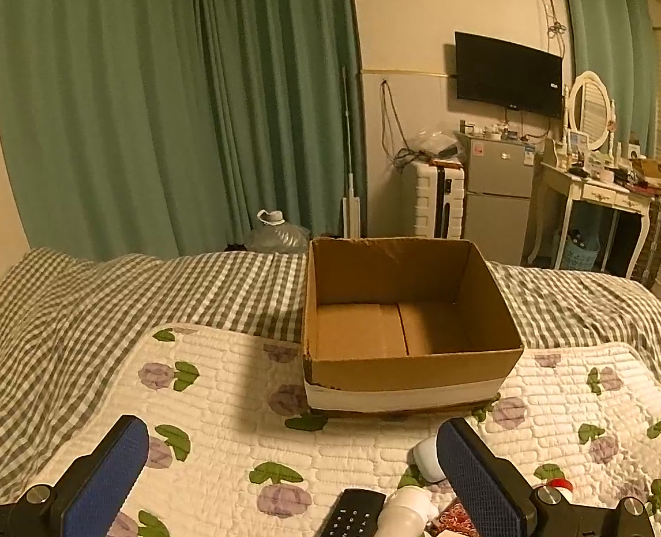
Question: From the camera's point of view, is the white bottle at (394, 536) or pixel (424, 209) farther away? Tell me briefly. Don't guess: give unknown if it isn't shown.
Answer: Pixel (424, 209), I'd say.

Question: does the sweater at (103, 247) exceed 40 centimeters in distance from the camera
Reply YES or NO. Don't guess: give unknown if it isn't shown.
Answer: unknown

